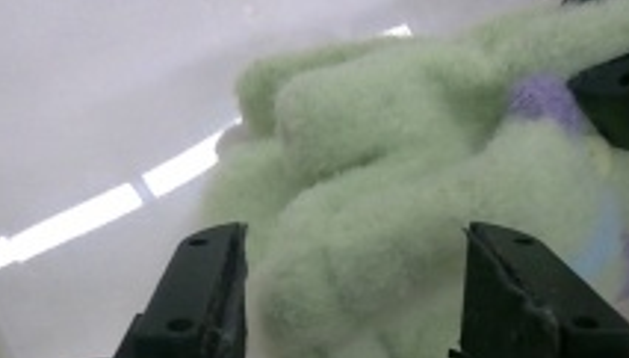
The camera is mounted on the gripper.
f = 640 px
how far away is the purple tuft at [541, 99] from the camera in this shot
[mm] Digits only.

130

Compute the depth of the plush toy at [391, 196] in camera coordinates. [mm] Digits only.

124

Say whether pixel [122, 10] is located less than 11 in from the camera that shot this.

yes

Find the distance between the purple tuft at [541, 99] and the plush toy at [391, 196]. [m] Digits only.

0.037

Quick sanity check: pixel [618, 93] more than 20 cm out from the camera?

no

